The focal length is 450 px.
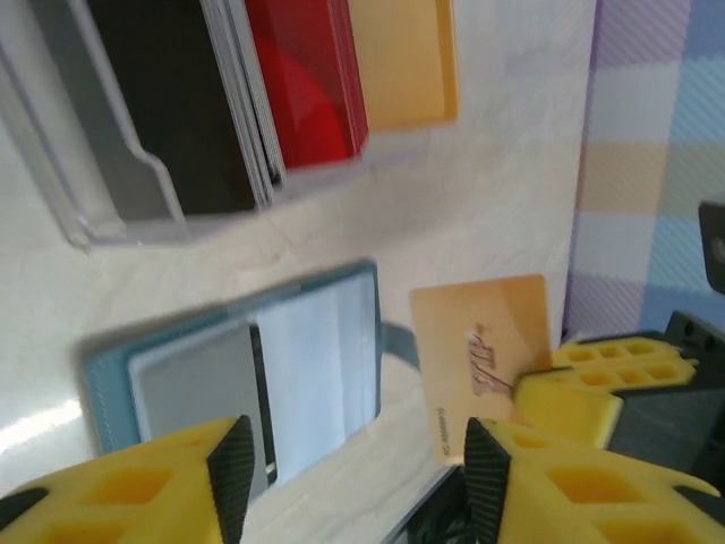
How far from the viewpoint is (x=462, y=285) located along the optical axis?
181 millimetres

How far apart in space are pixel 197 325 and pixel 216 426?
10.6cm

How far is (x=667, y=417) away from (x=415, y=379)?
0.185m

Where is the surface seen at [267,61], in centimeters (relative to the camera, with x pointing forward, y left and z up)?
(13.4, 2.7, 6.4)

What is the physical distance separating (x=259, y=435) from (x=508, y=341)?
0.395ft

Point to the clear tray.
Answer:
(102, 215)

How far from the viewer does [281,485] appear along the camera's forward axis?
0.790 ft

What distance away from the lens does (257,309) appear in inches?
7.89

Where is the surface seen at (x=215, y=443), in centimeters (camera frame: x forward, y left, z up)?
(7.5, 2.4, -2.9)

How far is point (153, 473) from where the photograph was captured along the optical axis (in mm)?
69

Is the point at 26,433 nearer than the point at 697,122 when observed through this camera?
Yes

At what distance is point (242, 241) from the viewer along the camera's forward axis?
195mm

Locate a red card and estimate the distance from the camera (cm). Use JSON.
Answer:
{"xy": [300, 79], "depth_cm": 13.6}

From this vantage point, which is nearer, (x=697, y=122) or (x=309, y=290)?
(x=309, y=290)

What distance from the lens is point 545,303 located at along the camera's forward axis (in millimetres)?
176

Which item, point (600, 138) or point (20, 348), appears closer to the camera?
point (20, 348)

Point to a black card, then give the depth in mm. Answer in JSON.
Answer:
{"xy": [170, 91], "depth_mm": 116}

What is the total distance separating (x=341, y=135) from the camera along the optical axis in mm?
143

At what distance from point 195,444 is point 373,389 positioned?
20.8 centimetres

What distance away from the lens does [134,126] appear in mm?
120
